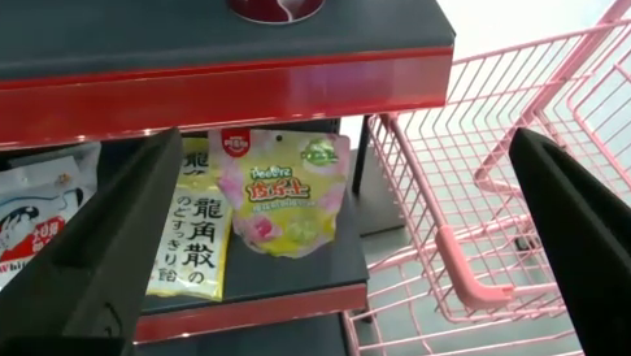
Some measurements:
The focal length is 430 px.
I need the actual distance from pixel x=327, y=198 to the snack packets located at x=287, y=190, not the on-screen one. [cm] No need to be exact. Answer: Close to 6 cm.
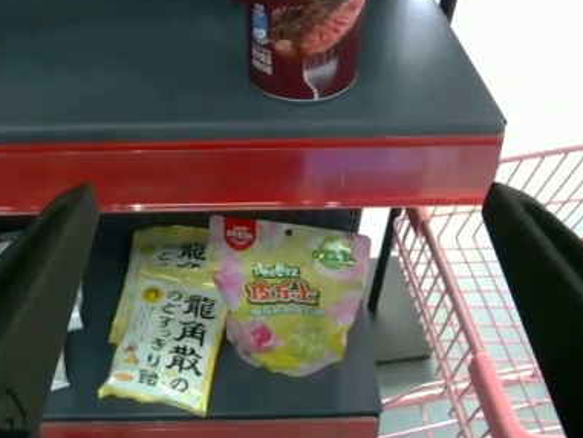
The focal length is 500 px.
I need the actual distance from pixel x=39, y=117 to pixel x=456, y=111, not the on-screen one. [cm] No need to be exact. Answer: Close to 25 cm.
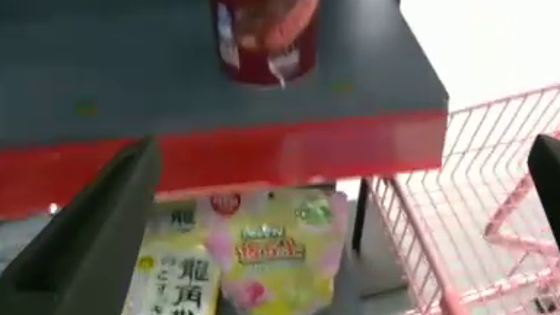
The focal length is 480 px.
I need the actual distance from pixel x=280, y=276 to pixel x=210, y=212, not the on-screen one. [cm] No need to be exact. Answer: Close to 14 cm.
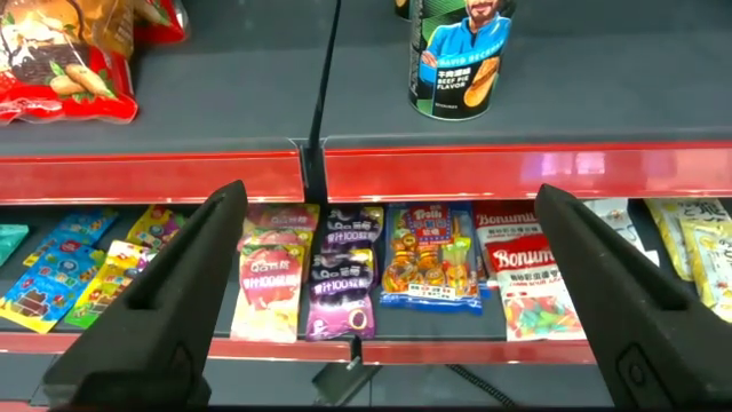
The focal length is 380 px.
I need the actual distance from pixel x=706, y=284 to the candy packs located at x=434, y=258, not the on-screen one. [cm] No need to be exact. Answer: Close to 43 cm.
